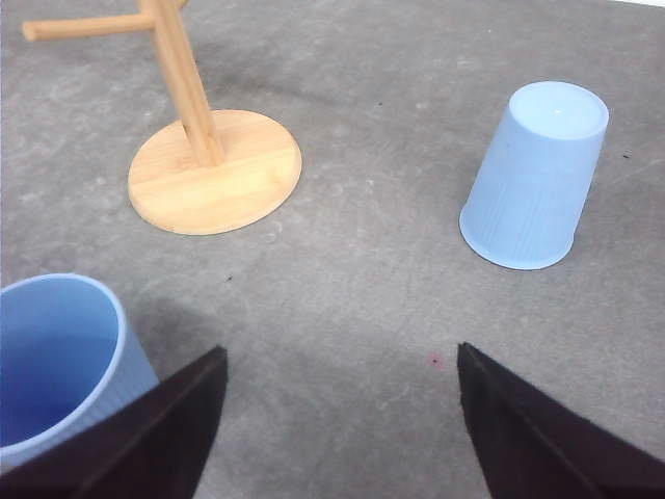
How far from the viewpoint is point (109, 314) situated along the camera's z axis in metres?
0.23

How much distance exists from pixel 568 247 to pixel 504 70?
243 mm

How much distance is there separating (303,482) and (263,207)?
20.9 cm

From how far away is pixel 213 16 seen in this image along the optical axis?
609 mm

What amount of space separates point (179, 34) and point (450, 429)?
1.024 feet

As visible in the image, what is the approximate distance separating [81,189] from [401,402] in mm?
332

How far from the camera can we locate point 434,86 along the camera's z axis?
0.49 meters

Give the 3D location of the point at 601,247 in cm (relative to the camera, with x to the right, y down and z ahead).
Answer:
(19.3, 0.0, 35.2)

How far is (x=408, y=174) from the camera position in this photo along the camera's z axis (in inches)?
16.19

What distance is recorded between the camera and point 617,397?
0.928 ft

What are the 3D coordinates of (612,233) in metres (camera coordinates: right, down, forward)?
(0.206, -0.011, 0.360)

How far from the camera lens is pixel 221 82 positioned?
0.51 meters

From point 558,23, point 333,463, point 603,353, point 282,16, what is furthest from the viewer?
point 282,16

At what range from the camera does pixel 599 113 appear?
0.907 ft

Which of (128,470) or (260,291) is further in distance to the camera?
(260,291)

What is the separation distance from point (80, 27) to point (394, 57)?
0.34 metres

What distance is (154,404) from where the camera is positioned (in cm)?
9.2

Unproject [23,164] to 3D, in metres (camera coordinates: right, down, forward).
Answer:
(-0.300, -0.079, 0.445)

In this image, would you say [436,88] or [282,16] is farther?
[282,16]

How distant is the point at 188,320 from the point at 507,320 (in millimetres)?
220

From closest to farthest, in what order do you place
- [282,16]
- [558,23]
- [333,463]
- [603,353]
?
[333,463] → [603,353] → [558,23] → [282,16]

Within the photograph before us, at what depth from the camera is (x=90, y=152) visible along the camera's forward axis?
0.45m

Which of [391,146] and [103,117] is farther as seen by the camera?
[103,117]
